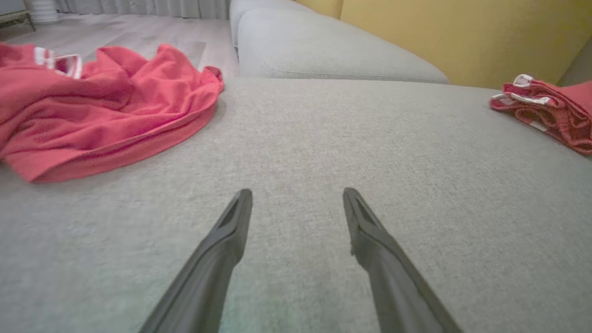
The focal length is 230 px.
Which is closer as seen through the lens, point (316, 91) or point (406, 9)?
point (316, 91)

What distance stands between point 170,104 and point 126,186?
8.1cm

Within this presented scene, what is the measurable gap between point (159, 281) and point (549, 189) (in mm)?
303

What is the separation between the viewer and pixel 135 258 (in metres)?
0.114

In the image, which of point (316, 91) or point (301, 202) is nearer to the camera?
point (301, 202)

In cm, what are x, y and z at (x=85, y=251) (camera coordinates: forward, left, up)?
(11.3, 10.8, -4.4)

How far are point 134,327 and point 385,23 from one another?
1.252 m

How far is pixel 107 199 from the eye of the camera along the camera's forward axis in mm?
138

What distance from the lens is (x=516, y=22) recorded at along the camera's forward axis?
55.4 centimetres

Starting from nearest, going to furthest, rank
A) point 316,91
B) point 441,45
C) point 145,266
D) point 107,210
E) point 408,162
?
point 145,266 < point 107,210 < point 408,162 < point 316,91 < point 441,45

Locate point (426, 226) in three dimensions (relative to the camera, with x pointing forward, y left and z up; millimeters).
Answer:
(148, -85, -39)

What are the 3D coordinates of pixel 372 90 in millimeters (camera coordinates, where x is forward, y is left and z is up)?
(338, -110, 109)

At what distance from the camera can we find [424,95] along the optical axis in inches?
13.39

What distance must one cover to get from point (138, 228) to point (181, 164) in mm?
55

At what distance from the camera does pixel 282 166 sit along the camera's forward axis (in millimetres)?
176

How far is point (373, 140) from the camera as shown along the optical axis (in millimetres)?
216

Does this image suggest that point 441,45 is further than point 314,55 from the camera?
Yes

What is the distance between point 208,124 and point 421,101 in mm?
271

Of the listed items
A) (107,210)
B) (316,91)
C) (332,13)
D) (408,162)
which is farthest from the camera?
(332,13)

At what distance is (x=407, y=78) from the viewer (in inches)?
23.90

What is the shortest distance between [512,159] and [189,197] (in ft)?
0.950

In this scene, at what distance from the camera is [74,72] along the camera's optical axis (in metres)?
0.234

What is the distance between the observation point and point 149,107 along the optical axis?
20.7cm
